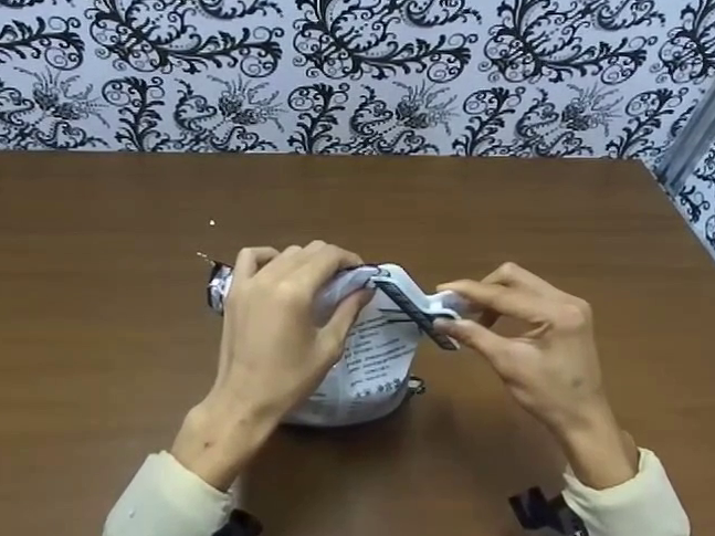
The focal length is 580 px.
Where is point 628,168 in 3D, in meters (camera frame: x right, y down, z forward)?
(0.402, -0.148, 0.908)

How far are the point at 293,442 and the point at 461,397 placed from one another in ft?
0.577

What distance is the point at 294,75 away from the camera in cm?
74.2

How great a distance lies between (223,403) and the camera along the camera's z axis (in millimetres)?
361

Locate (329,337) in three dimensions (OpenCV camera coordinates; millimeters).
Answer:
(-20, 47, 390)

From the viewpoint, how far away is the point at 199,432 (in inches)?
14.01

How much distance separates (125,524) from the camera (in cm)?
32.9

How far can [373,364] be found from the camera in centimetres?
45.6

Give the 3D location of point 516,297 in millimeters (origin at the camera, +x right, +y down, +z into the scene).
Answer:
(112, 22, 419)

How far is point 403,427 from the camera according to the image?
56.2 cm

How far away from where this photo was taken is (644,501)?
37.9 cm

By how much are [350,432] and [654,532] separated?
0.263 meters

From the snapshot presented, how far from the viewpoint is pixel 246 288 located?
0.384 meters

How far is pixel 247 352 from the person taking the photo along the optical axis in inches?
14.35
